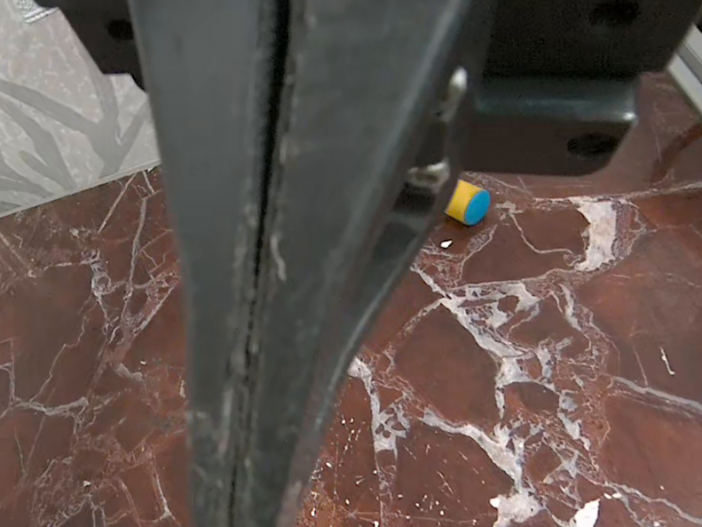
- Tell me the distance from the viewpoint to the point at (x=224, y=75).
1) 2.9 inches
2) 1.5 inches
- 1) 2.9 inches
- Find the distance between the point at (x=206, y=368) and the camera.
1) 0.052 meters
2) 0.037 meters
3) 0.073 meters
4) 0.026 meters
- 3) 0.073 meters
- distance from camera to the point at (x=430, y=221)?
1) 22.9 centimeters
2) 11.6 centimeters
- 2) 11.6 centimeters
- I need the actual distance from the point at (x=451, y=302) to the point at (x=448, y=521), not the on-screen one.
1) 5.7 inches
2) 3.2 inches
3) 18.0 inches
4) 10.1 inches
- 1) 5.7 inches
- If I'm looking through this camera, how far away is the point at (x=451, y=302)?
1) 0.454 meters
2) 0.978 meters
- 1) 0.454 meters
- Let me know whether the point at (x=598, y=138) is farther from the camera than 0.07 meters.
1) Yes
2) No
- 1) Yes
